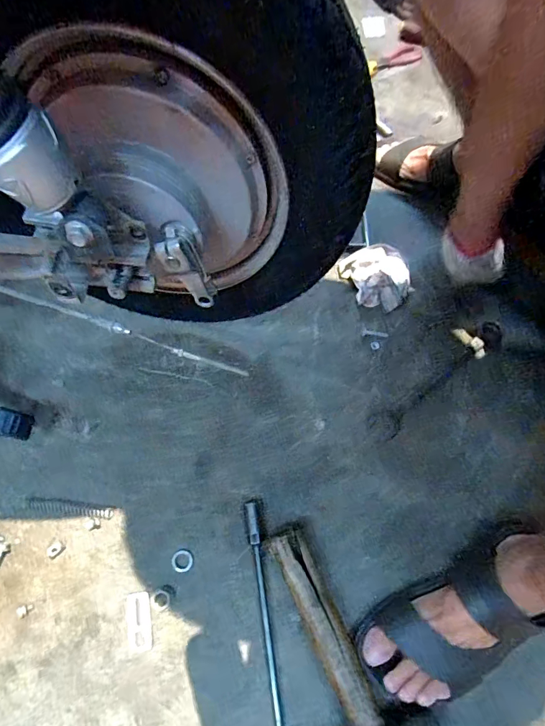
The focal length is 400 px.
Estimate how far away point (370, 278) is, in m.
0.601
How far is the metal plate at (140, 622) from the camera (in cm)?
45.8
